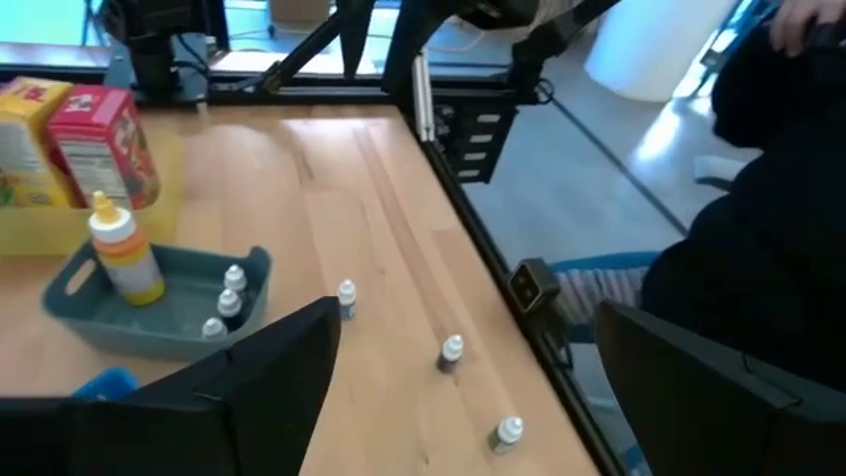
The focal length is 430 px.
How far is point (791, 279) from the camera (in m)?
0.529
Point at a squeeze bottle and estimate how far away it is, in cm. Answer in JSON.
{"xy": [123, 249], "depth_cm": 34.2}
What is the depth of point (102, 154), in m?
0.379
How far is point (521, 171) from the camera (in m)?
2.142
